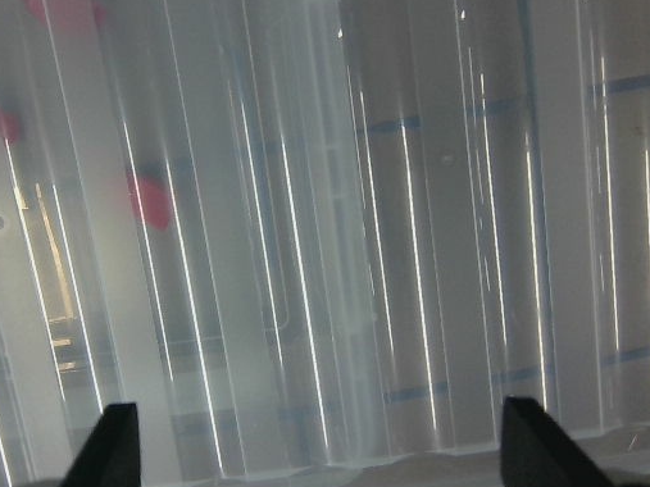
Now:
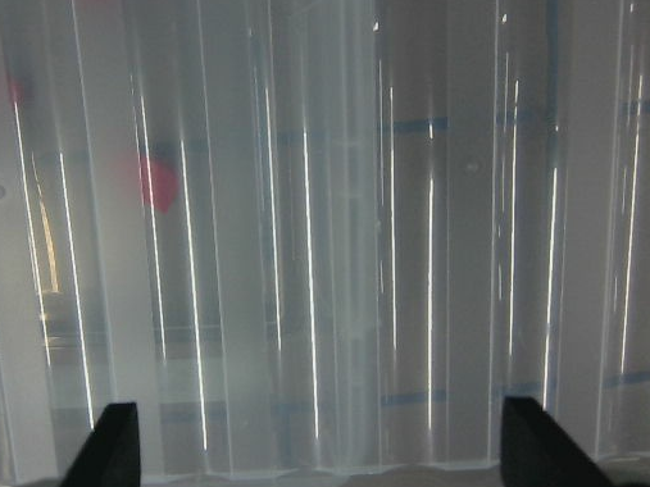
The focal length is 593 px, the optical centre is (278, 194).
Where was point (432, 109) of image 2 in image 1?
[403, 108]
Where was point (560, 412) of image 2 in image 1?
[562, 394]
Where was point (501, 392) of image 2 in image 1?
[501, 381]
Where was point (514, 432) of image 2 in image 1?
on the gripper
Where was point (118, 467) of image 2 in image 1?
on the gripper
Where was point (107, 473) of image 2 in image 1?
on the gripper
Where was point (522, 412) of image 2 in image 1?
on the gripper
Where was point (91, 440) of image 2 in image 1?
on the gripper
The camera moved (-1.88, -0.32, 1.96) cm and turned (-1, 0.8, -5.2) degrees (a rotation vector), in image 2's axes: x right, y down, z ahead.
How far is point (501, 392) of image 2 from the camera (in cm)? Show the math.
In image 1: (501, 381)
Lens distortion: small
Without the rotation = (501, 381) rotated by (1, -0.8, 5.2) degrees = (473, 388)
Disparity in x = 473 - 501 = -28 px
Pixels from centre = 473 - 278 = 195 px
Depth = (focal length * move right - pixels from centre * move ahead) / disparity = (593 * (-1.88) - 195 * 1.96) / (-28) = (-1114.84 - 382.2) / (-28) = -1497.04 / (-28) = 53.5 cm
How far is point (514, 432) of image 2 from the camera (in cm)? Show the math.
In image 1: it moves with the camera, so can't triangulate
Depth ~ 13.7 cm
